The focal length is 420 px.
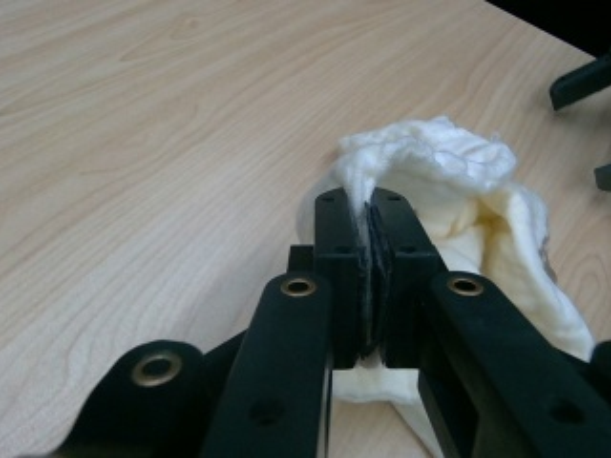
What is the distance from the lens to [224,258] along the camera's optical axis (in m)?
0.20

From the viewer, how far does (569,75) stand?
283 mm

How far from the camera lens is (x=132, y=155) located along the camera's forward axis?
8.84 inches

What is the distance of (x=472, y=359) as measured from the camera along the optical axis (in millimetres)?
58

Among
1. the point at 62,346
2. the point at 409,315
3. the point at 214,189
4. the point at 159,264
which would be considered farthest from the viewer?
the point at 214,189

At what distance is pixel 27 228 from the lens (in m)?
0.19

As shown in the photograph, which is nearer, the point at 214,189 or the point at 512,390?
the point at 512,390

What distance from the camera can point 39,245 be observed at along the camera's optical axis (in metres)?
0.19

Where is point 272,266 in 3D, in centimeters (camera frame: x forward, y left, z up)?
(19.8, 1.5, -1.8)

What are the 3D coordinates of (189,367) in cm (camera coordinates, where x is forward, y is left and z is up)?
(6.2, 1.7, -2.0)

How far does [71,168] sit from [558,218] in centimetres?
27.0

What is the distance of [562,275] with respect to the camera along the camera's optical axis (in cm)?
21.4

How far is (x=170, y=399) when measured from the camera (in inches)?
2.20

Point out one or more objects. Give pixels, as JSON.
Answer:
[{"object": "cloth", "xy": [440, 159]}]

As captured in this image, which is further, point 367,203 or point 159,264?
point 159,264

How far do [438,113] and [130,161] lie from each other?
19.6cm

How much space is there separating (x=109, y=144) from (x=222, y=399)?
20.9cm

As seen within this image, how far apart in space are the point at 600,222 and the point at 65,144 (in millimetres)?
308
